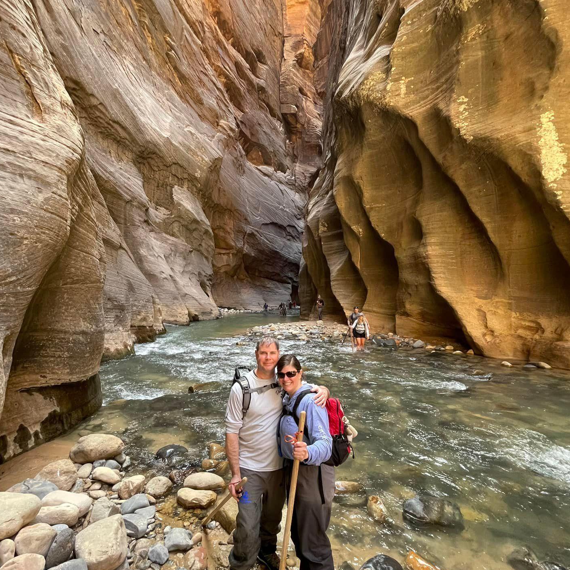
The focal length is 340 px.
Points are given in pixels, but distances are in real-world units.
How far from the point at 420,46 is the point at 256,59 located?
29.1m

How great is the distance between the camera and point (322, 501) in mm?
2132

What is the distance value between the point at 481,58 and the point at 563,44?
1797mm

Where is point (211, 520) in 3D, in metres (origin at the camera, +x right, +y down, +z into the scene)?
(-0.63, 2.00, 2.82)

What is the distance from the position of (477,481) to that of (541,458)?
3.45 ft

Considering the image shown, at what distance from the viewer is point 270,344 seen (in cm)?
239

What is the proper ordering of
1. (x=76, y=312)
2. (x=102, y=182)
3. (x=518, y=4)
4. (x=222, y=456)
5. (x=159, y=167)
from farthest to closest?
(x=159, y=167), (x=102, y=182), (x=518, y=4), (x=76, y=312), (x=222, y=456)

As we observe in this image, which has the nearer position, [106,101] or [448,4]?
[448,4]

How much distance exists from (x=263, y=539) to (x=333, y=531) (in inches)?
30.2

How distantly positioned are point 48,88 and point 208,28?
26869mm

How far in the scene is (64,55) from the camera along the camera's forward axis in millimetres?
12501

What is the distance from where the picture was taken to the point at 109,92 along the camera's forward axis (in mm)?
14735

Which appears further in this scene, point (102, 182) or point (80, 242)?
point (102, 182)

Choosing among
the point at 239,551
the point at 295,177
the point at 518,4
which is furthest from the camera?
the point at 295,177

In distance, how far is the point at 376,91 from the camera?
1092cm

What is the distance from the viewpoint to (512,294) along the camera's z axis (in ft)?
30.0

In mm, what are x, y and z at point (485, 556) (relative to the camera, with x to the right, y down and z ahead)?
(1530, 2080, 2603)

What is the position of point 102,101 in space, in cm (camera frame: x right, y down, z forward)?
(-779, -780, 1433)

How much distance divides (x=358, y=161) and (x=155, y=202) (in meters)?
11.5

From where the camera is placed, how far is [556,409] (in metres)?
5.37

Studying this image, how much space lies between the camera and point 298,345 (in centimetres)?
1165

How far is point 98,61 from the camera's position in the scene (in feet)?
46.7

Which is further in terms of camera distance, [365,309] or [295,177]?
[295,177]
